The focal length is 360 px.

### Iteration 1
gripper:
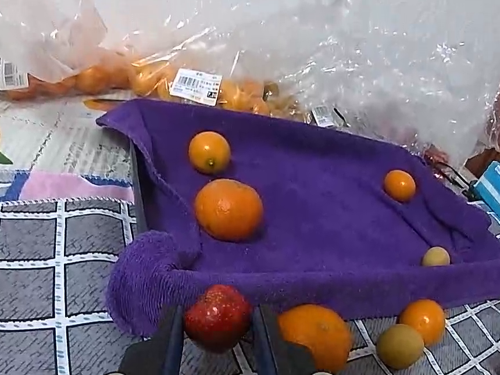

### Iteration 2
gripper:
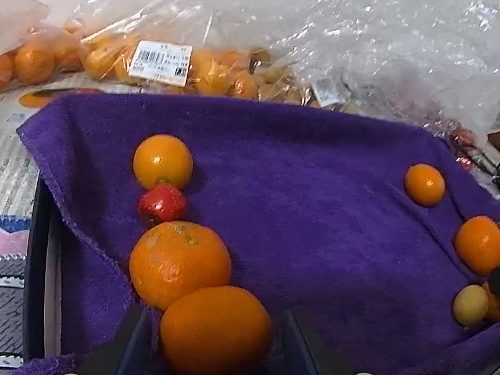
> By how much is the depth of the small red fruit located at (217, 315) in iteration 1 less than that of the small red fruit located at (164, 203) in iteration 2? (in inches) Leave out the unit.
2.2
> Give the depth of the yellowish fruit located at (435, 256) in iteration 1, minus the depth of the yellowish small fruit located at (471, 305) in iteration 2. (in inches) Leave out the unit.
3.1
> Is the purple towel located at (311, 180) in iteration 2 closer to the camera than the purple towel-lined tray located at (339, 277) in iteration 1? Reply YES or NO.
NO
